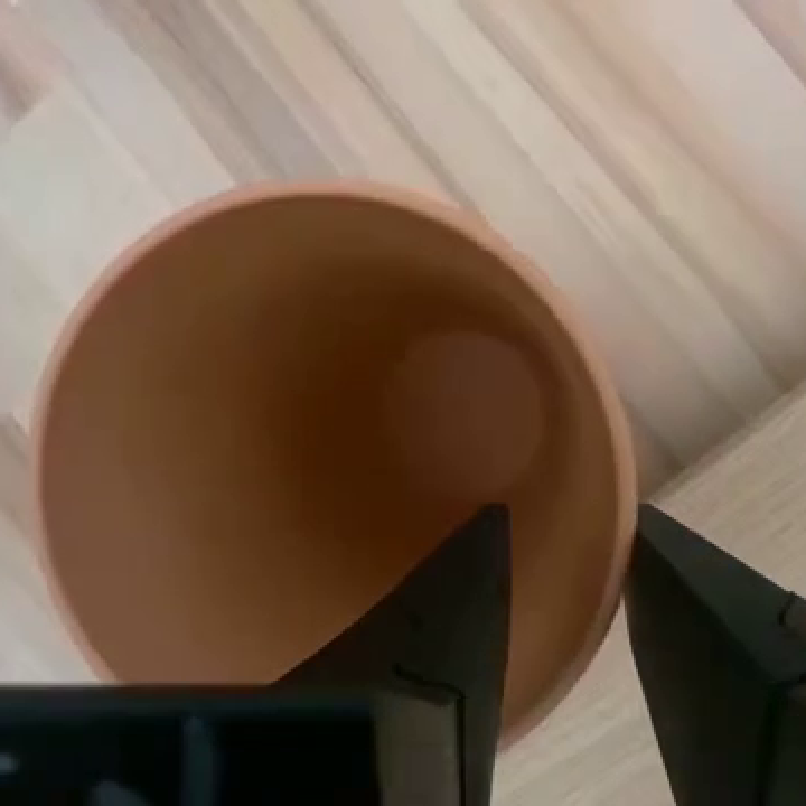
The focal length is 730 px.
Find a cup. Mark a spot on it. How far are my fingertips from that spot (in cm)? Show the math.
Where the fingertips would meet: at (577, 532), depth ≈ 10.9 cm
Cup: at (325, 381), depth ≈ 16.3 cm
Ahead = object depth - fingertip depth = 16.3 - 10.9 = 5.4 cm
Right of the fingertips ≈ -5.2 cm
Down from the fingertips ≈ -2.5 cm
Straight-line distance = sqrt(ahead^2 + right^2 + down^2) = sqrt(5.4^2 + (-5.2)^2 + (-2.5)^2) = 7.9 cm
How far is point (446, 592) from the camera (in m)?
0.075
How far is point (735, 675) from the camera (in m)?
0.068
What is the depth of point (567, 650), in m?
0.094
